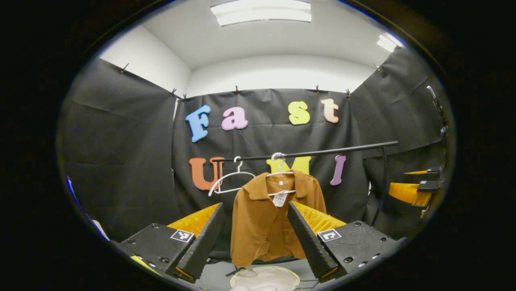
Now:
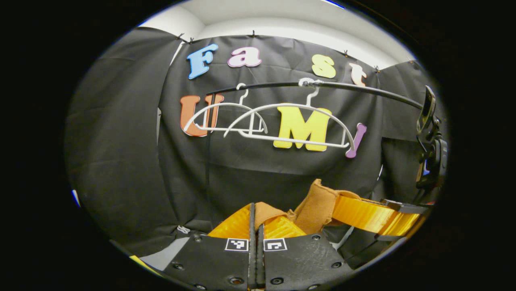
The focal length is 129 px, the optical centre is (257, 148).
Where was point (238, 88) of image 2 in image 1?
[235, 160]
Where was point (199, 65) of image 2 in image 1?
[198, 128]
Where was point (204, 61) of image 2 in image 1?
[201, 124]
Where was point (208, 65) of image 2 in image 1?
[206, 128]
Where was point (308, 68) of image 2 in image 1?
[286, 120]
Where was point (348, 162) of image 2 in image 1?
[335, 188]
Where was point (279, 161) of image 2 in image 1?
hidden
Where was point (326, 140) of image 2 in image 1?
[311, 176]
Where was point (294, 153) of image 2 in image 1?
hidden
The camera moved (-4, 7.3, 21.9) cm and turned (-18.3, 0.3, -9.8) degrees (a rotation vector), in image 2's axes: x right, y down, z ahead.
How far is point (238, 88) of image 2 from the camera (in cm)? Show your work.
Same point in image 1: (235, 160)
Lens distortion: too large to triangulate
Depth ≈ 37.4 cm
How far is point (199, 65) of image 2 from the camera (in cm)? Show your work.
Same point in image 1: (198, 128)
Lens distortion: too large to triangulate
Depth ≈ 61.1 cm
